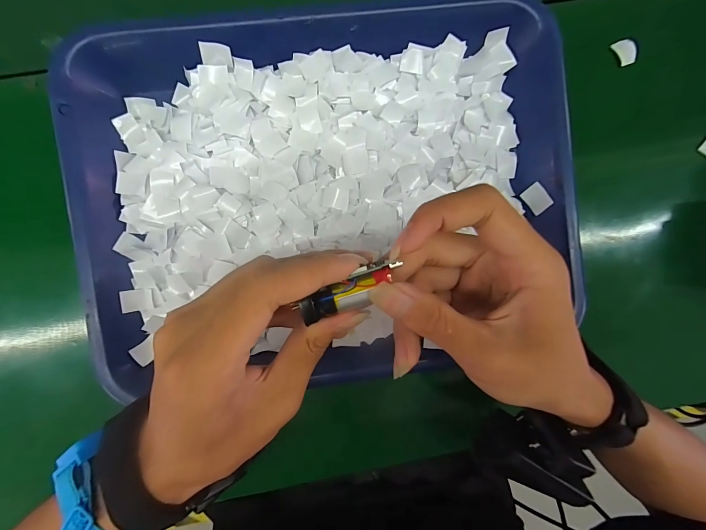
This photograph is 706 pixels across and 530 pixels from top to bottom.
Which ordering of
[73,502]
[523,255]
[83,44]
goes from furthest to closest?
[83,44], [73,502], [523,255]

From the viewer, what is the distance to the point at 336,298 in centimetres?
14.4

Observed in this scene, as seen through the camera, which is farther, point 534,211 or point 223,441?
point 534,211

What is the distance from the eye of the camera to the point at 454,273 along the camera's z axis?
0.17m

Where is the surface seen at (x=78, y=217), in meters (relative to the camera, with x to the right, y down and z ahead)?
(-0.178, -0.030, 0.207)

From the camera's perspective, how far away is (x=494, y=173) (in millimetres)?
243

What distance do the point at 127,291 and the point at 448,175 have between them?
240mm

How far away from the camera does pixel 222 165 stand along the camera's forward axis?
22.8cm

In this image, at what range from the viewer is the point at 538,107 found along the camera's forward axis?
23.0 cm

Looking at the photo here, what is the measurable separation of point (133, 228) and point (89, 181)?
38 millimetres

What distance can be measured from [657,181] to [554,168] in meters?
0.29

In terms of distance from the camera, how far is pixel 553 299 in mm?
137

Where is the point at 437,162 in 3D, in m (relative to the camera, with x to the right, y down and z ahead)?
(0.062, -0.075, 0.235)

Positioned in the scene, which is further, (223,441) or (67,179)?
(67,179)

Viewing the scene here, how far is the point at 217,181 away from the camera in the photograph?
0.23 meters

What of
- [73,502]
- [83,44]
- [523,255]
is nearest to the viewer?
[523,255]

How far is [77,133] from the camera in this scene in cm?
20.7

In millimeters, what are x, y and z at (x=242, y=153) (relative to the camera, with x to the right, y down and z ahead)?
(-80, -81, 232)

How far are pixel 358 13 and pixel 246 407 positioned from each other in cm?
24.4

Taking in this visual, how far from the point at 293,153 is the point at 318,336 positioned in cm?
14.3

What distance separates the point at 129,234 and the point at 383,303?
0.19 m

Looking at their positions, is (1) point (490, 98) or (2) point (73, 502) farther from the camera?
(1) point (490, 98)

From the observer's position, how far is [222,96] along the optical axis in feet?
0.73
